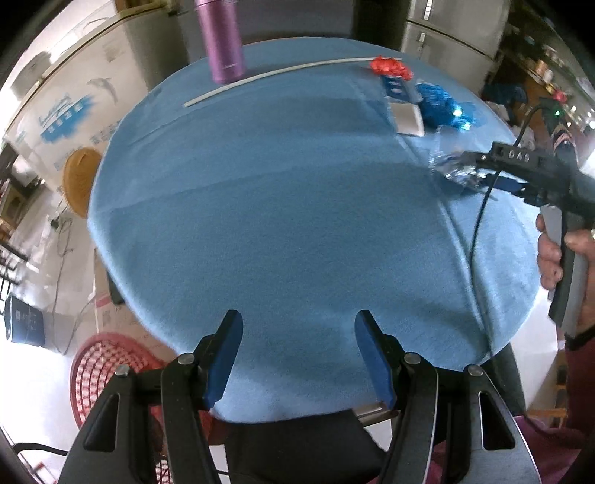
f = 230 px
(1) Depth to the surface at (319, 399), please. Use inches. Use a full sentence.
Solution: From the viewpoint of this photo, the surface at (319, 399) is 5.5 inches away.
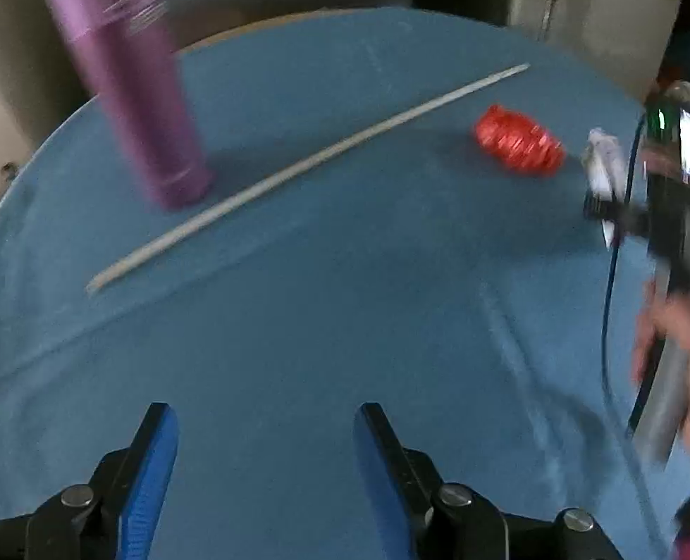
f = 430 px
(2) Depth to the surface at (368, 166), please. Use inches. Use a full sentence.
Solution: From the viewpoint of this photo, the surface at (368, 166) is 15.1 inches away.
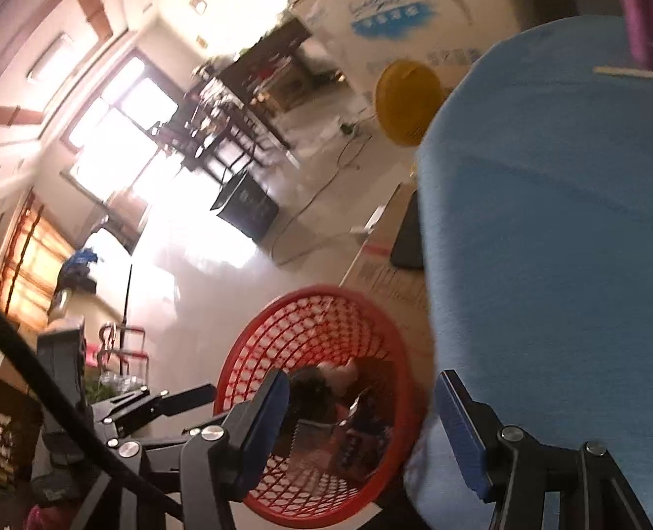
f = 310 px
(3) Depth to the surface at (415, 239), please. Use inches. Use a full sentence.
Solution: From the viewpoint of this photo, the surface at (415, 239) is 16.8 inches away.
